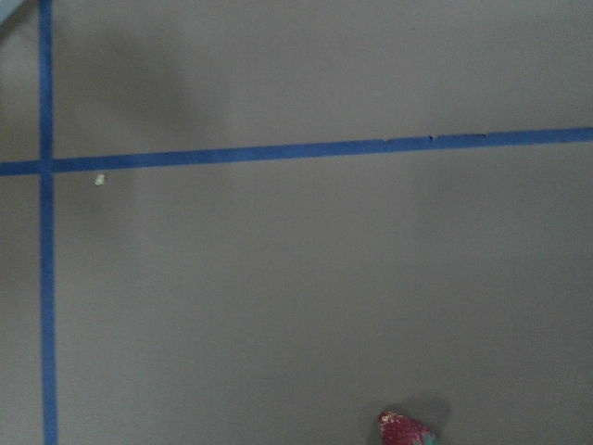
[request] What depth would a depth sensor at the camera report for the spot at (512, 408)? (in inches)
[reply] 11.2
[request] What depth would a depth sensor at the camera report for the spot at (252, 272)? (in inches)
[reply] 11.5
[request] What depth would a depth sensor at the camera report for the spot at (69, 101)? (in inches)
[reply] 11.9
